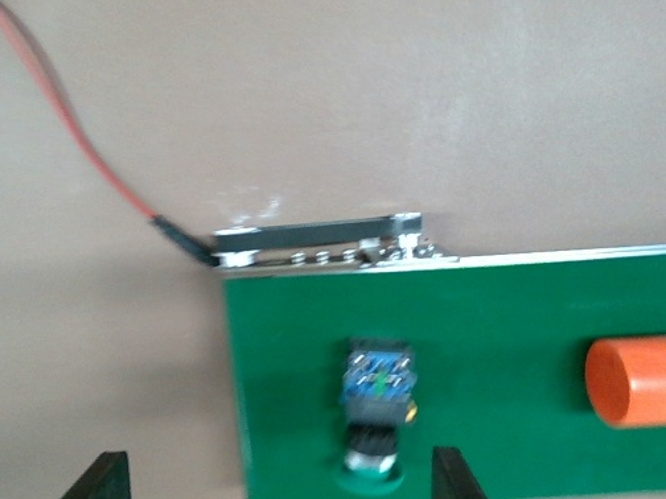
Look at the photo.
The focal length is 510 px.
Please tell me the depth of the point at column 387, row 53 as seen from the camera.
A: 0.332 meters B: 0.560 meters
Answer: A: 0.332 meters
What distance separates the point at column 308, row 201 from the point at column 387, row 53?
A: 0.235 meters B: 0.517 meters C: 0.107 meters
Answer: C: 0.107 meters
Camera distance of the point at column 308, row 201?
A: 0.154 meters B: 0.230 meters C: 0.103 meters D: 0.345 meters
Answer: D: 0.345 meters
How far off is the point at column 422, row 137 from whoever took this picture?
A: 0.341 meters B: 0.175 meters C: 0.046 meters D: 0.090 meters
Answer: A: 0.341 meters
How far from the camera would you say the point at column 365, row 1 is?
A: 0.327 meters B: 0.683 meters
Answer: A: 0.327 meters
Tell me the distance between the camera and the point at column 333, row 390.
A: 1.706 meters B: 0.527 meters C: 0.948 meters D: 0.293 meters
Answer: D: 0.293 meters
